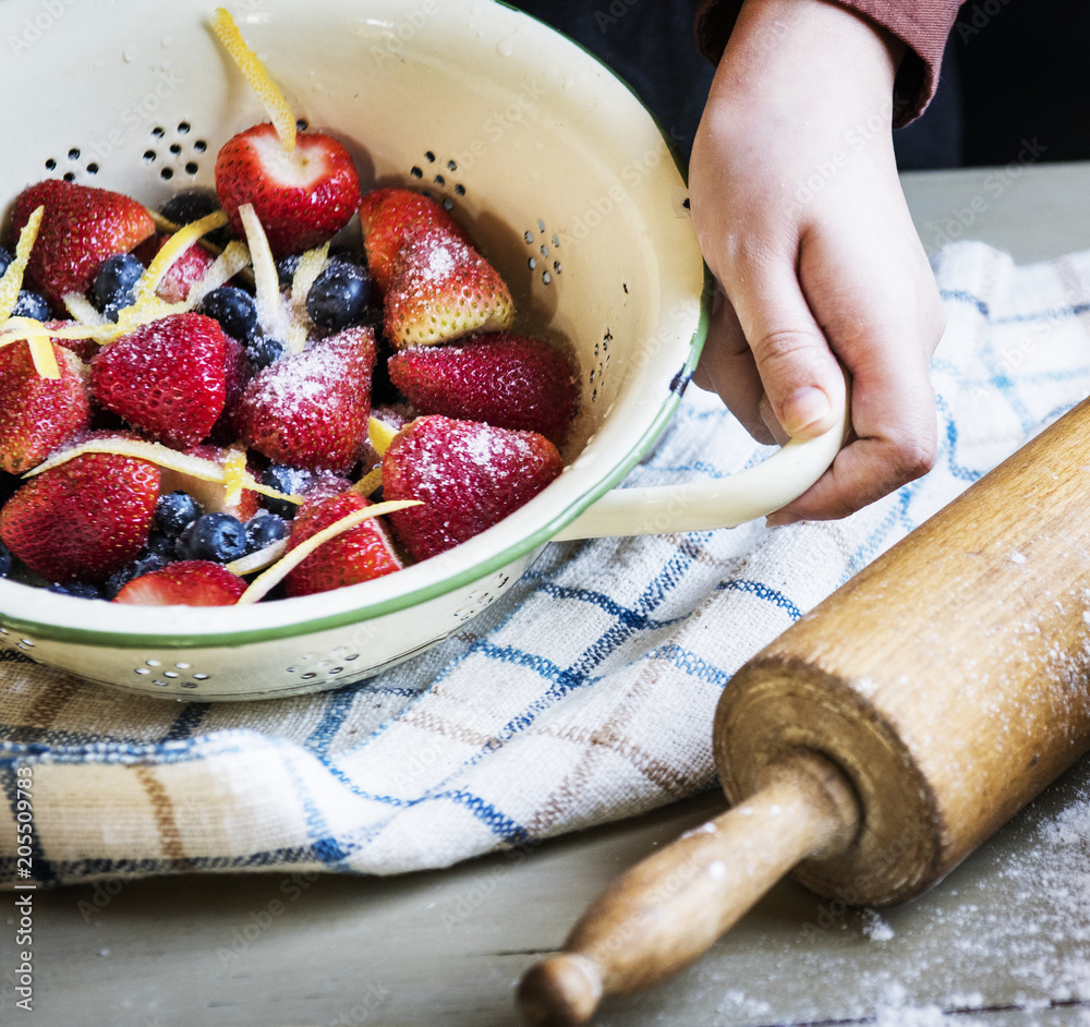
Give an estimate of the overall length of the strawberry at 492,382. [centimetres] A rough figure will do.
5cm.

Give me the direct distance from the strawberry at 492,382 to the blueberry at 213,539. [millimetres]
79mm.

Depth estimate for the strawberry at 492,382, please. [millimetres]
383mm.

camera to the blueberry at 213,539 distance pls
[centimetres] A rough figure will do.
35cm.

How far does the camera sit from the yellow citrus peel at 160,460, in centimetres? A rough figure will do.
36cm.

